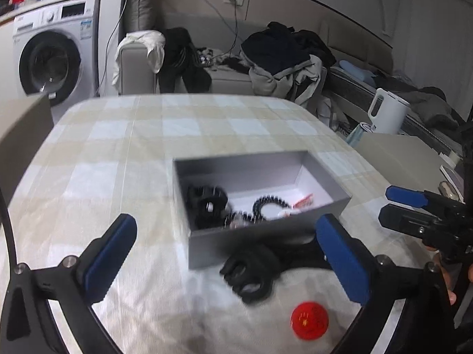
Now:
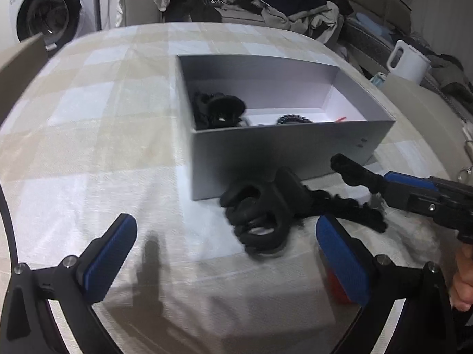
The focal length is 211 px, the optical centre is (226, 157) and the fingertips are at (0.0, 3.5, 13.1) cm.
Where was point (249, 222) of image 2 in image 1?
[243, 284]
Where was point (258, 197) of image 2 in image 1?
[245, 266]
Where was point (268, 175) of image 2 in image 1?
[251, 250]
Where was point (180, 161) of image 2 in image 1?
[179, 241]
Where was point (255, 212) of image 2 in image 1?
[246, 278]
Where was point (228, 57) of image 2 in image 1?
[216, 158]
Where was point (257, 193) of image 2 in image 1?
[245, 264]
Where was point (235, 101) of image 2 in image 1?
[220, 198]
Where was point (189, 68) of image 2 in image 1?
[183, 169]
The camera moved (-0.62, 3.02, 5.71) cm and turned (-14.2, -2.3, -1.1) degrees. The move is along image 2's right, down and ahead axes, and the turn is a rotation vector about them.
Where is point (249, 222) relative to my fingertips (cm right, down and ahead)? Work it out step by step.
Same point in image 1: (243, 284)
Lens distortion: too large to triangulate
Depth ~ 12.4 cm
Right of the camera ~ 1.4 cm
Down from the camera ~ 4.0 cm
Offset = (right, down, depth) - fingertips = (1.4, 4.0, 12.4) - (0.0, 3.5, 13.1) = (1.4, 0.5, -0.7) cm
If I closed now, would that point be between the fingertips? yes
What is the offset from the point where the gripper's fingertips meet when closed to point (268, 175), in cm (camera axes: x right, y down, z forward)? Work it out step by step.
Same point in image 1: (251, 250)
Lens distortion: too large to triangulate
Depth ~ 14.6 cm
Right of the camera = (x - centre x) * depth / focal length = (268 - 226) * 14.6 / 211 = 2.9 cm
Down from the camera = (y - centre y) * depth / focal length = (175 - 157) * 14.6 / 211 = 1.2 cm
Offset = (right, down, depth) - fingertips = (2.9, 1.2, 14.6) - (0.0, 3.5, 13.1) = (2.9, -2.3, 1.5) cm
If I closed now, would that point be between the fingertips? no
